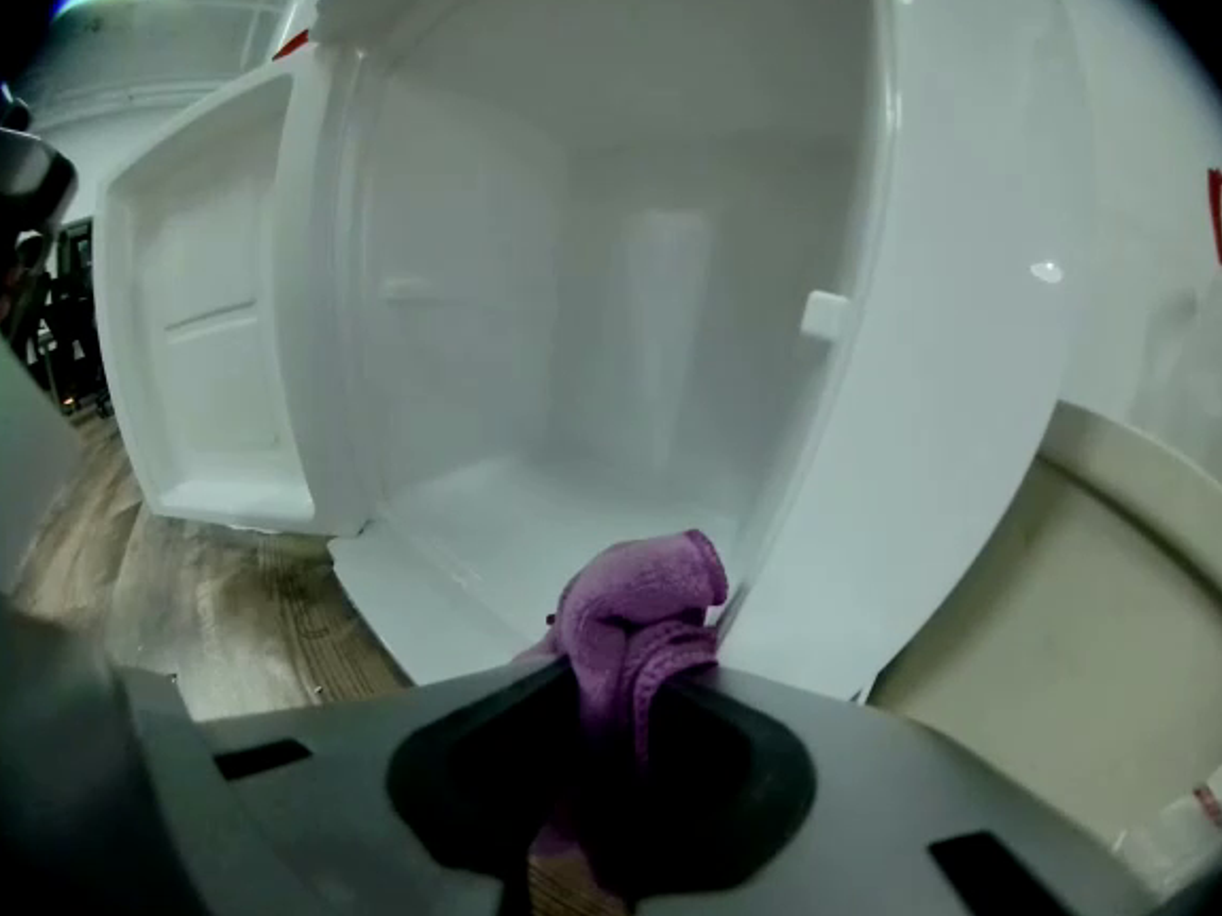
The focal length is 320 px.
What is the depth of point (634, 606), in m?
0.09
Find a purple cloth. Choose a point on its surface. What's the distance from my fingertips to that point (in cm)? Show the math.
Where the fingertips would meet: pixel (596, 637), depth: about 10.7 cm
Purple cloth: pixel (630, 630), depth: about 9.4 cm
Ahead = object depth - fingertip depth = 9.4 - 10.7 = -1.3 cm
Right of the fingertips: about 1.1 cm
Down from the fingertips: about -0.9 cm
Distance = sqrt(ahead^2 + right^2 + down^2) = sqrt((-1.3)^2 + 1.1^2 + (-0.9)^2) = 1.9 cm
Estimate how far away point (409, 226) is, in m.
0.14
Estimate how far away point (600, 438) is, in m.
0.27
